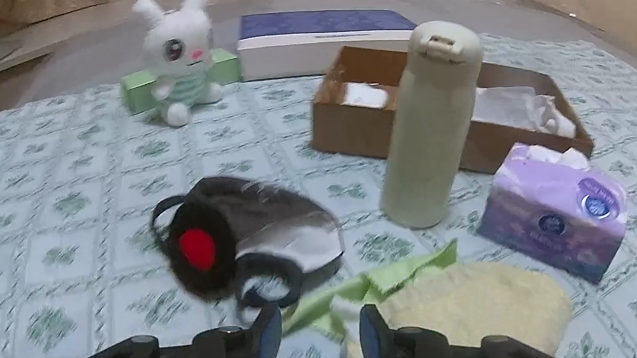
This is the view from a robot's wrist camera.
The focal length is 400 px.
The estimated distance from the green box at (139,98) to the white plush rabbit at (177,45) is 133 millimeters.
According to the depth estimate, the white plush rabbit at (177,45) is 458 millimeters from the camera.
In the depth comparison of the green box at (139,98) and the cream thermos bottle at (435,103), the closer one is the cream thermos bottle.
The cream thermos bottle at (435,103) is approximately 63 millimeters in width.
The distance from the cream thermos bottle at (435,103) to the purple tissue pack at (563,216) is 146 millimeters.
